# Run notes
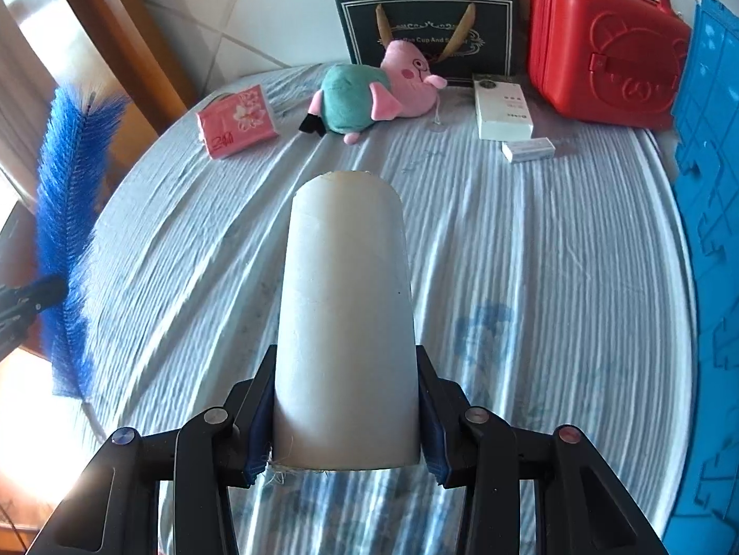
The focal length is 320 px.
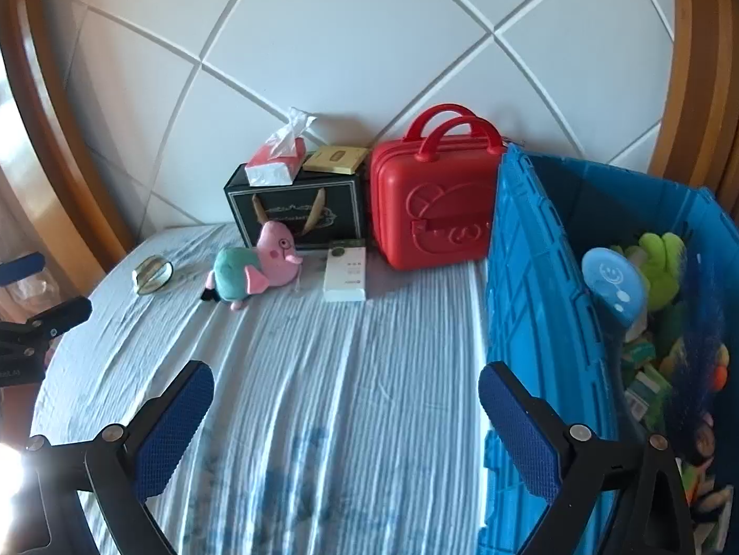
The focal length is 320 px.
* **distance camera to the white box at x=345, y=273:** 610 millimetres
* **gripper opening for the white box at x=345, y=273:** 78 millimetres
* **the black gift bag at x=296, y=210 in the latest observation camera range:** 640 millimetres
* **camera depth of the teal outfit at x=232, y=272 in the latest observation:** 591 millimetres
